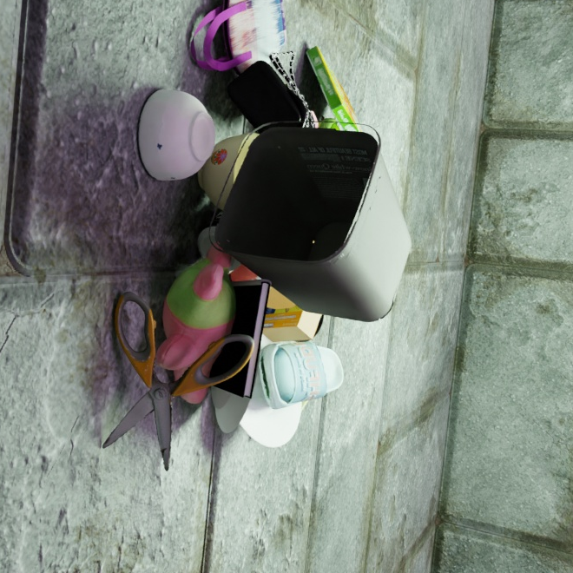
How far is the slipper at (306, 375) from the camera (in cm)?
131.2
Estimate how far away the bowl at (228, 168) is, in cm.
110.0
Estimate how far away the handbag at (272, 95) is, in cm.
112.6
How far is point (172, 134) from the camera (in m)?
0.96
